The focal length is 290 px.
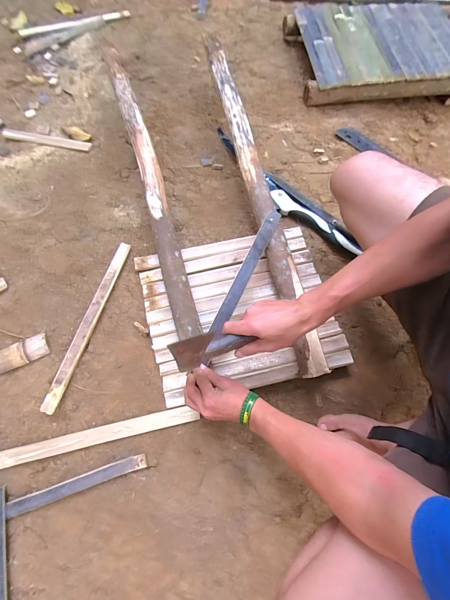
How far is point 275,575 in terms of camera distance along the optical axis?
1.602 ft

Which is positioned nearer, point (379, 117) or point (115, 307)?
point (115, 307)

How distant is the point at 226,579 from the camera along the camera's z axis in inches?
19.12

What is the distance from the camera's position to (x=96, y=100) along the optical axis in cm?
91.1

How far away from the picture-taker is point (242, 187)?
0.79 meters

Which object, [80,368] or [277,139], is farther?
[277,139]

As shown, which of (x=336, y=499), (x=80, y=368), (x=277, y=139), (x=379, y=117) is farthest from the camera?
(x=379, y=117)

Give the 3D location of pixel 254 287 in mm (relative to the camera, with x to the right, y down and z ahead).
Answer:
(66, -28, 661)

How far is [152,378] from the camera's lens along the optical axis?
607 millimetres

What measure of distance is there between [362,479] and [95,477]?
0.46m

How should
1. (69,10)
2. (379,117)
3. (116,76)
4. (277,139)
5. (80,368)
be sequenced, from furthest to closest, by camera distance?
(69,10), (379,117), (277,139), (116,76), (80,368)

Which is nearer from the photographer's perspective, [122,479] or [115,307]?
[122,479]

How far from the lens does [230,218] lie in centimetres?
75.9

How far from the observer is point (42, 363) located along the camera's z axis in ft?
1.99

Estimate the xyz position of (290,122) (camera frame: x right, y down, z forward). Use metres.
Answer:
(0.207, -0.567, 0.930)

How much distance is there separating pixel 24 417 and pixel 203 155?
2.559 feet

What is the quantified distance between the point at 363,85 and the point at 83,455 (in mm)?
1256

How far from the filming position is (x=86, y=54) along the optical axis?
1.02 meters

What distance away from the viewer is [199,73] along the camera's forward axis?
98.5 cm

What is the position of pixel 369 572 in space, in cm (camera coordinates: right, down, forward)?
(14.3, 27.0, 28.4)

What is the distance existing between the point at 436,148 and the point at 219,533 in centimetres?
120.6

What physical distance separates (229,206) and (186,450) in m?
0.60

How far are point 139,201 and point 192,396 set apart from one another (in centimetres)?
52.3
